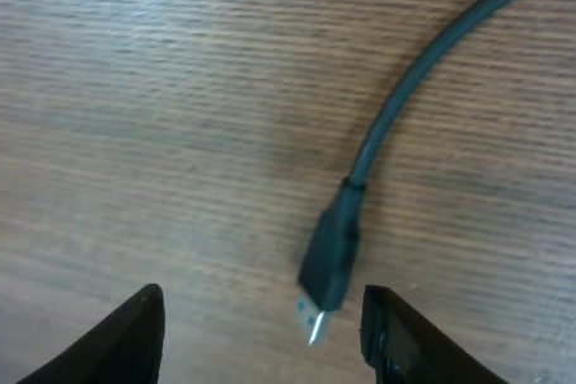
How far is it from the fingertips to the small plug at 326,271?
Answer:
0.030 m.
